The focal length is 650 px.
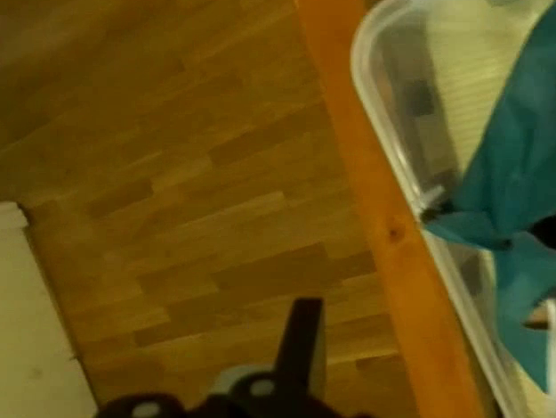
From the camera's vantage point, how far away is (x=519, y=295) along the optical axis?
34.0 centimetres

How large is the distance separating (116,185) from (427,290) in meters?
1.67

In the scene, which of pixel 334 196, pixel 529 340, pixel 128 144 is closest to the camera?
pixel 529 340

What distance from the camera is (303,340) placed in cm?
13.3

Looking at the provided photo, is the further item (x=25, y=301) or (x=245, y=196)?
(x=25, y=301)

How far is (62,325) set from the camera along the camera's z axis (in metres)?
2.38

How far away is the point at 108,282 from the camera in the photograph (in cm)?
224.3

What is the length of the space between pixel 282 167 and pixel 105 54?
2.201ft

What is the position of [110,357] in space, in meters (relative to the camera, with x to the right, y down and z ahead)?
(-0.561, 0.510, 2.325)

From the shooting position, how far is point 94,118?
2.11 meters

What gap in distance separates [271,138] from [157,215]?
493 mm

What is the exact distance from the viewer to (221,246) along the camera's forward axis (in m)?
1.92

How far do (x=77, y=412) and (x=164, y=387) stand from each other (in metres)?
0.35

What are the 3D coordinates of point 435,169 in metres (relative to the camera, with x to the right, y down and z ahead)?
(0.091, -0.023, 0.372)

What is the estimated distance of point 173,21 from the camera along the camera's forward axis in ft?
6.10

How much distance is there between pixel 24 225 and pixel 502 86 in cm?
226.5

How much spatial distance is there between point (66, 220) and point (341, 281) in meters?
1.04

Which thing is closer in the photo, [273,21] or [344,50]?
[344,50]

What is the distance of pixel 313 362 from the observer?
12.8 cm

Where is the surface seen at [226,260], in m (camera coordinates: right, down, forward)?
(-0.143, 0.150, 1.919)

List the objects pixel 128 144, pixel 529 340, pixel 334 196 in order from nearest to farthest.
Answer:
pixel 529 340
pixel 334 196
pixel 128 144

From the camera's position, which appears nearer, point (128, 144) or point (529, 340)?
point (529, 340)

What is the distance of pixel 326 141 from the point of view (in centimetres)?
165.5
